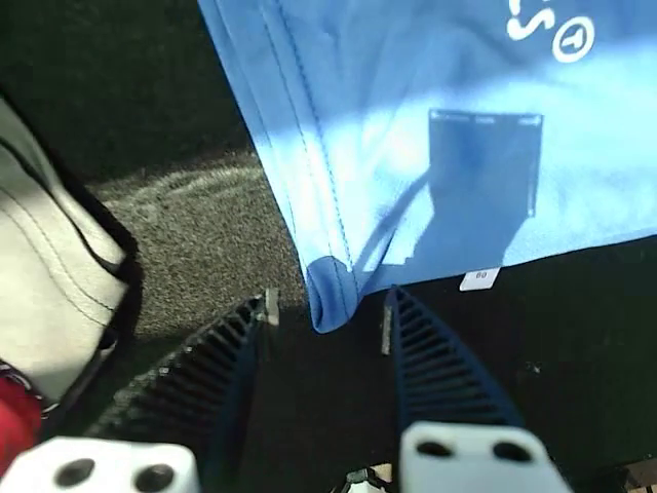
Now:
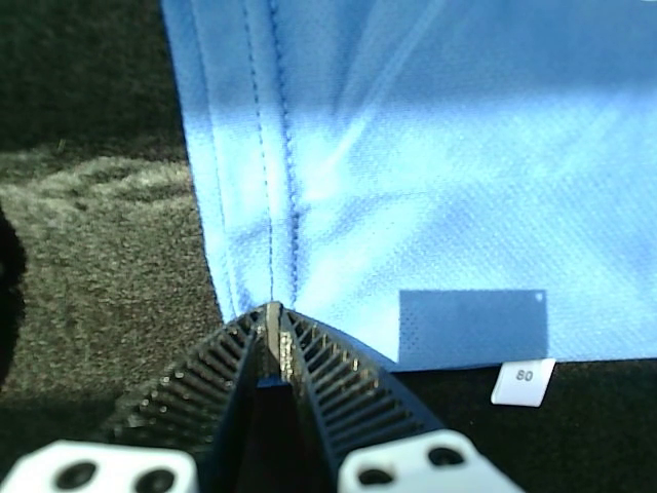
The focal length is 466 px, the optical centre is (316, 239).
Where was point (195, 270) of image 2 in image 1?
[246, 232]
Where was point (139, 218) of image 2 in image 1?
[205, 206]
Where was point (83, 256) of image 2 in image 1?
[173, 235]
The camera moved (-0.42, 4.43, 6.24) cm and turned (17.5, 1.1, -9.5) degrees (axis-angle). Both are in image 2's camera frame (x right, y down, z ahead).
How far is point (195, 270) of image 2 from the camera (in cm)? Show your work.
Same point in image 1: (246, 232)
Lens distortion: small
Corrected for the turn = (246, 232) rotated by (-17.5, -1.1, 9.5) degrees = (224, 365)
Shift in y = 365 - 270 = 95 px
Pixels from centre = 365 - 239 = 126 px
Depth = (focal length * move down - pixels from centre * move ahead) / shift = (466 * 4.43 - 126 * 6.24) / 95 = (2064.38 - 786.24) / 95 = 1278.14 / 95 = 13.5 cm
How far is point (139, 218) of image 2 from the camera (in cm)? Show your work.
Same point in image 1: (205, 206)
Lens distortion: small
Corrected for the turn = (205, 206) rotated by (-17.5, -1.1, 9.5) degrees = (188, 331)
Shift in y = 331 - 218 = 113 px
Pixels from centre = 331 - 239 = 92 px
Depth = (focal length * move down - pixels from centre * move ahead) / shift = (466 * 4.43 - 92 * 6.24) / 113 = (2064.38 - 574.08) / 113 = 1490.3 / 113 = 13.2 cm
